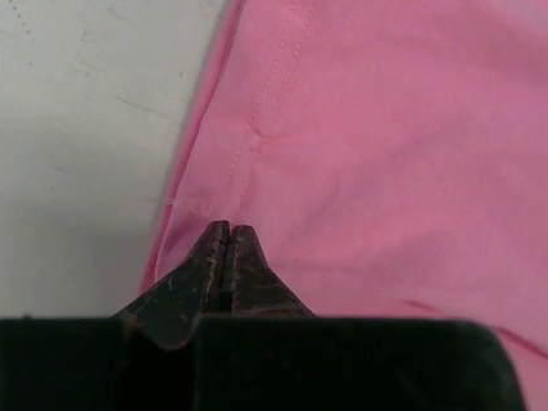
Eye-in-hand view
**Question:** How far away from the viewer does pixel (x=213, y=103) sit?
A. 16.4 cm
B. 30.1 cm
**Answer:** A

**Question:** Which is the closer of the two, pixel (x=539, y=165) or pixel (x=93, y=213)?
A. pixel (x=539, y=165)
B. pixel (x=93, y=213)
**Answer:** B

**Question:** i need the depth for pixel (x=285, y=75)
A. 7.9 cm
B. 16.9 cm
**Answer:** B

**Question:** Range to pixel (x=397, y=179)?
A. 17.6 cm
B. 30.4 cm
C. 5.9 cm
D. 10.1 cm
**Answer:** A

**Question:** How far back from the lens is pixel (x=289, y=275)?
A. 16.7 cm
B. 26.0 cm
**Answer:** A

**Question:** i need the depth for pixel (x=374, y=5)
A. 11.9 cm
B. 17.5 cm
**Answer:** B

